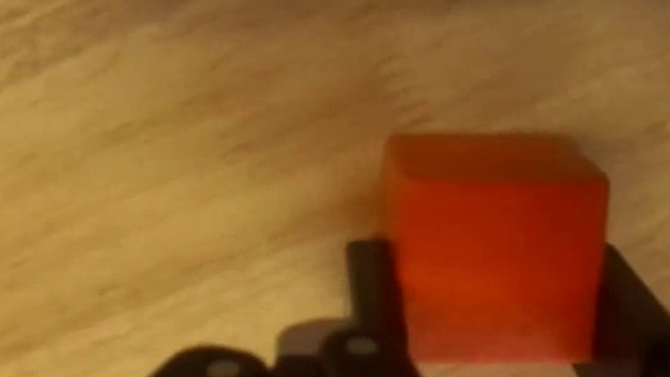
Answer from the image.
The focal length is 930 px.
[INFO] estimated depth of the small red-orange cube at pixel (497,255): 5.9 inches.
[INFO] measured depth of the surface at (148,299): 6.9 inches.
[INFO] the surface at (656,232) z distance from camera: 7.2 inches.
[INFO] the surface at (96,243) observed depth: 6.8 inches.
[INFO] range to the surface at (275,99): 6.6 inches.
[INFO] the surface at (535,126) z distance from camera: 6.8 inches.
